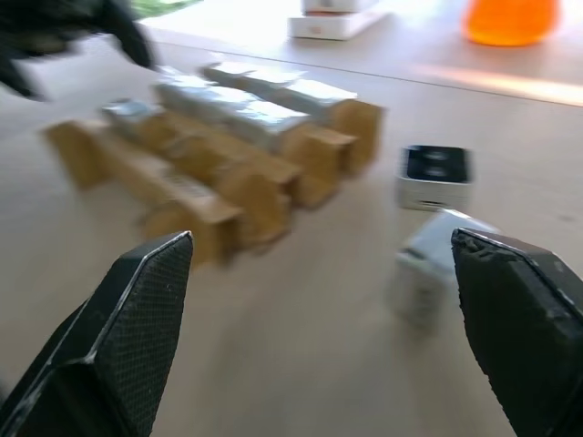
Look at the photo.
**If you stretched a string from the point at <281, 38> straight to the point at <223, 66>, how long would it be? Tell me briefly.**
The distance is about 22.8 cm.

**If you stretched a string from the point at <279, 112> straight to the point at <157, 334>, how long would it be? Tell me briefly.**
The distance is about 18.0 cm.

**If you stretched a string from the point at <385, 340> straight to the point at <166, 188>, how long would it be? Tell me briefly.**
The distance is about 13.9 cm.

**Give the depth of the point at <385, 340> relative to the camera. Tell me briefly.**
Looks like 15.0 cm.

